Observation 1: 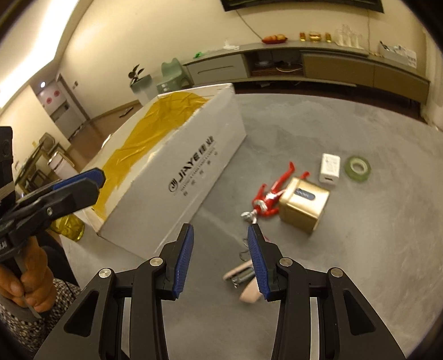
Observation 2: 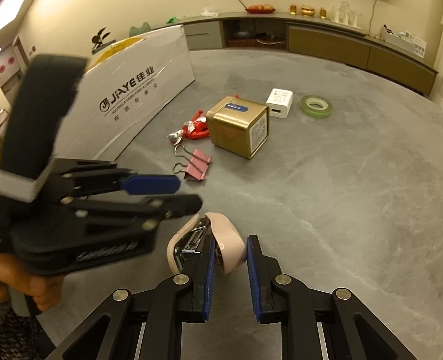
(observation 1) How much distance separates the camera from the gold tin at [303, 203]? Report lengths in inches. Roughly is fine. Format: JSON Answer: {"value_in": 7}
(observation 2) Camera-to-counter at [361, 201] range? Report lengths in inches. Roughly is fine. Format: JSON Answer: {"value_in": 6}
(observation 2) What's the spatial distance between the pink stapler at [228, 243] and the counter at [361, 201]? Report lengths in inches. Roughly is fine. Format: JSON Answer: {"value_in": 6}
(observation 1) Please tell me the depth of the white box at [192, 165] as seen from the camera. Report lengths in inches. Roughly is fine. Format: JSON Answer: {"value_in": 10}
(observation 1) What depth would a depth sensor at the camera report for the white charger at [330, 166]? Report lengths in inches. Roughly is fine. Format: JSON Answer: {"value_in": 9}
